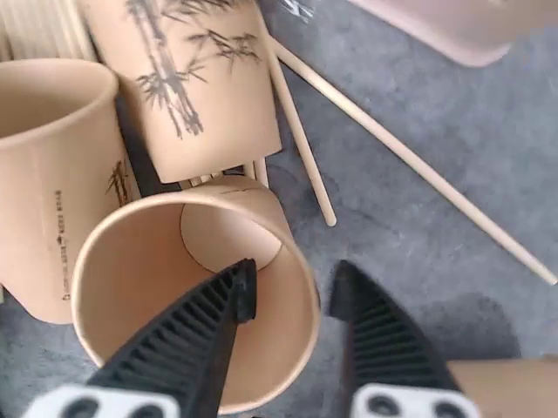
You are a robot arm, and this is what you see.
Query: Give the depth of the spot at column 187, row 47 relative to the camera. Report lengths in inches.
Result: 5.3
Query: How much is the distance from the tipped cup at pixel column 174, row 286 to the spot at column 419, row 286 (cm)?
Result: 12.4
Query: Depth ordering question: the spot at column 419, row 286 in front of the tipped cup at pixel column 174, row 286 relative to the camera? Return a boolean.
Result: false
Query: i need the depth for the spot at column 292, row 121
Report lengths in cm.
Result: 19.5
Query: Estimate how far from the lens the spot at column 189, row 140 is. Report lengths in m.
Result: 0.145
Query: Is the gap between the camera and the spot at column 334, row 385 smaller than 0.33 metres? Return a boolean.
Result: true
